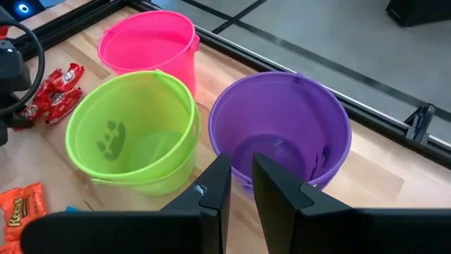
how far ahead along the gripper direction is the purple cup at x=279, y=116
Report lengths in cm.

21.9 centimeters.

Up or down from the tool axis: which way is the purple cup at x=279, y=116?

Down.

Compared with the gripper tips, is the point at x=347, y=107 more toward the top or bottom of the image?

Top.

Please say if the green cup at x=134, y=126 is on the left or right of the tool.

Left.

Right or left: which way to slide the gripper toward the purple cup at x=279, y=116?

Right.

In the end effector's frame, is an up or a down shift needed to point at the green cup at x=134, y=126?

Down.

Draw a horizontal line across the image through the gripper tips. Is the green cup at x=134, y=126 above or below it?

Above.

